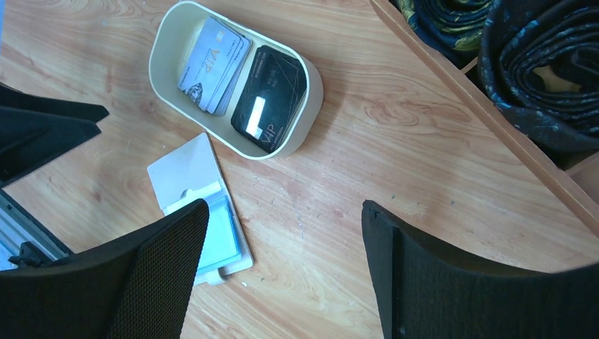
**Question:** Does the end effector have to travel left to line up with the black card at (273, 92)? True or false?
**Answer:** true

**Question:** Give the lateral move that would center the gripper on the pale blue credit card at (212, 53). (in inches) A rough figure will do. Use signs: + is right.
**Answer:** -3

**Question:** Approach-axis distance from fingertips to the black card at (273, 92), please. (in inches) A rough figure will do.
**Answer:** 6

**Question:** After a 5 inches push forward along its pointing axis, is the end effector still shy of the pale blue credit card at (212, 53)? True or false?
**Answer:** true

